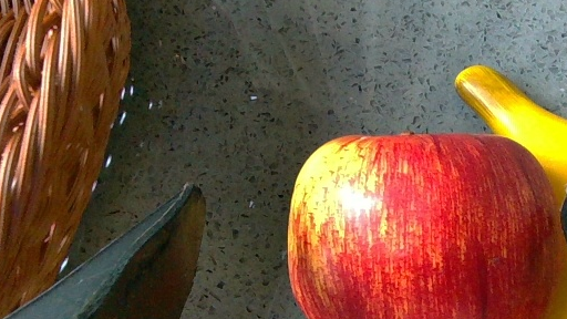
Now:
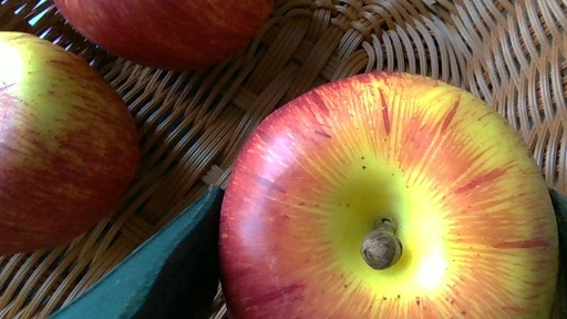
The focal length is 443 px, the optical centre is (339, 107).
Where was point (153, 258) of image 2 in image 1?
on the gripper
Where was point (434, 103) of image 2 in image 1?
out of view
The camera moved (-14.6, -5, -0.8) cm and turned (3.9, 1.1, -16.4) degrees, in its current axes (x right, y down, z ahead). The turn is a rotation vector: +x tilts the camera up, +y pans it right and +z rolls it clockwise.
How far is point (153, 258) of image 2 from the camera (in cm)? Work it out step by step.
Same point in image 1: it moves with the camera, so can't triangulate
Depth by eye ≈ 7.2 cm
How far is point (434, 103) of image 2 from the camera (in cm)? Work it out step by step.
Same point in image 1: out of view, so can't triangulate
Depth by eye ≈ 8.4 cm
